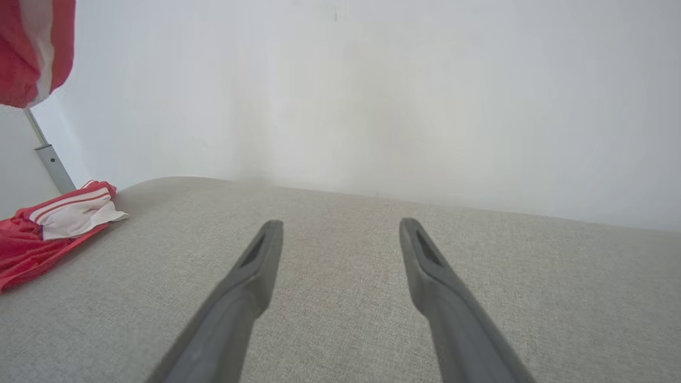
closer one? the thin metal post at column 51, row 156 / the spot at column 432, row 17
The spot at column 432, row 17
closer one? the spot at column 64, row 130 / the spot at column 291, row 196
The spot at column 291, row 196
closer one? the spot at column 233, row 147 / the spot at column 51, row 328
The spot at column 51, row 328
